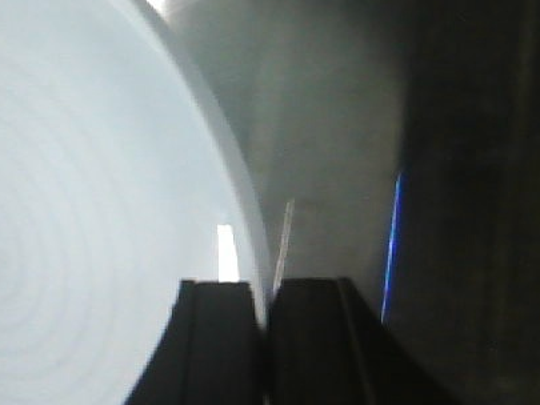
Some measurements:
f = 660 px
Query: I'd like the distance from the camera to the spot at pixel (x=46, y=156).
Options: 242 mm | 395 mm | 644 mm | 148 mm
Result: 148 mm
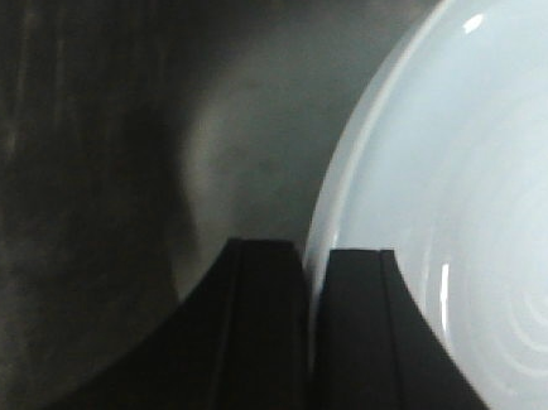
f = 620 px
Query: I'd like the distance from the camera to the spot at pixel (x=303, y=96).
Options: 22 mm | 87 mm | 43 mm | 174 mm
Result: 174 mm
